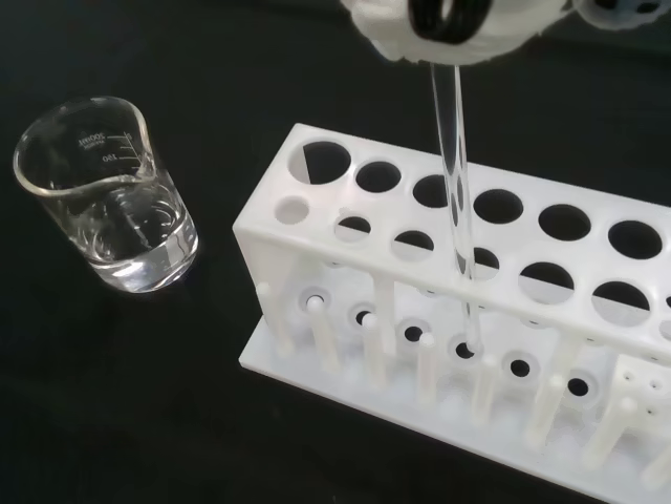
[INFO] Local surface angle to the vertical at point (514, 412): 89°
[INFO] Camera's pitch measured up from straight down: 36°
